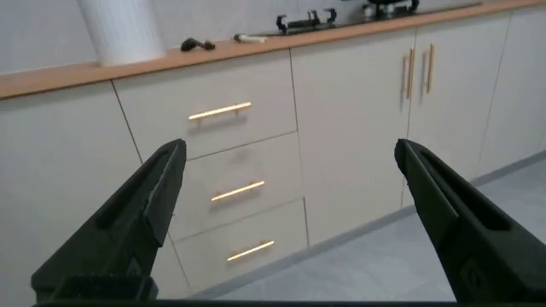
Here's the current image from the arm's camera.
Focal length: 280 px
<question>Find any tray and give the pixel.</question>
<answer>I can't find the tray in this picture.</answer>
<question>Find any drawers and give the pixel.</question>
<answer>[217, 162]</answer>
